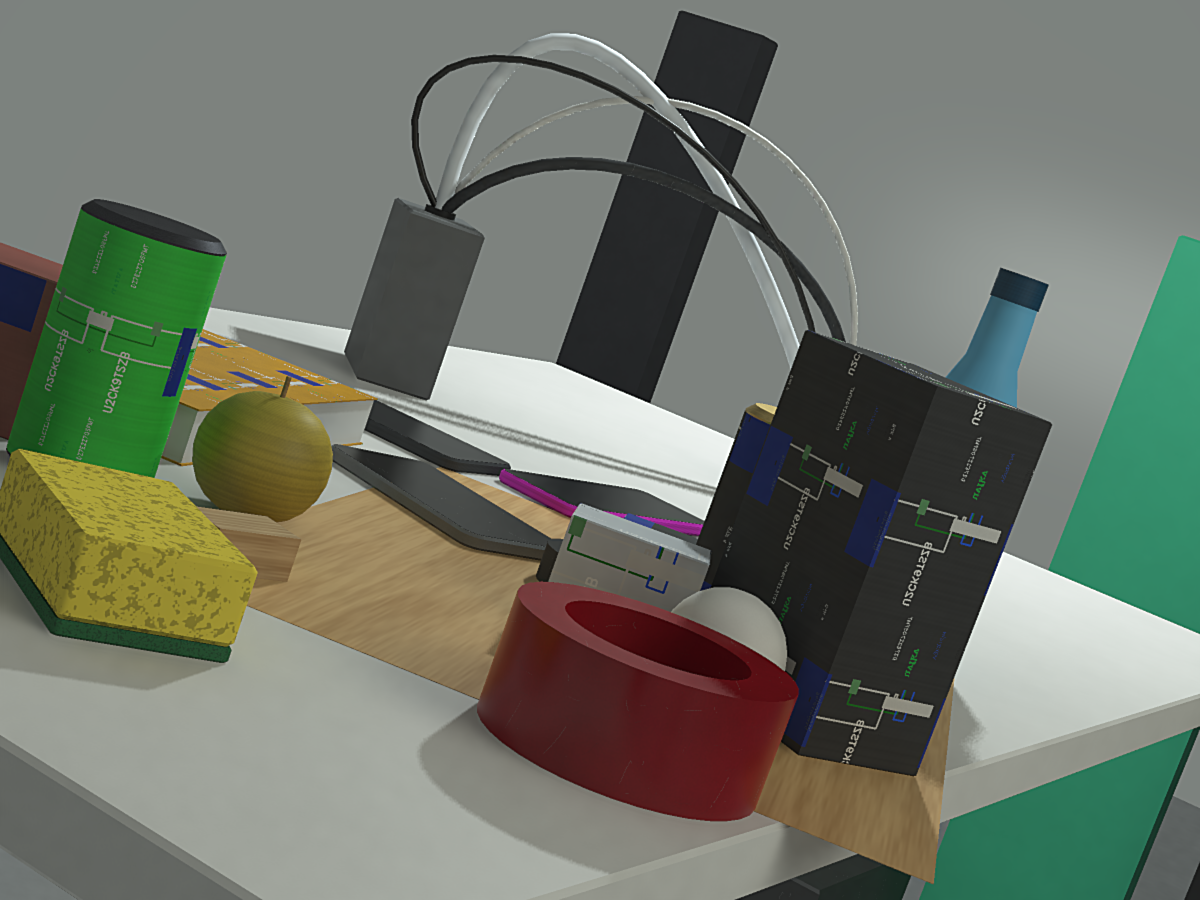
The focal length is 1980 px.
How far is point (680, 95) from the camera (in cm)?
384.6
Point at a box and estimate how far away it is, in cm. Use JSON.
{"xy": [877, 542], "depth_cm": 84.4}
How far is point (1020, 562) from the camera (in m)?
1.781
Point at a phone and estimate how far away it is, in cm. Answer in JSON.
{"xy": [430, 442], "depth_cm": 126.3}
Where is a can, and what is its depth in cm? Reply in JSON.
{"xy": [118, 339], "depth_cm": 85.5}
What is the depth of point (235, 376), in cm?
111.7
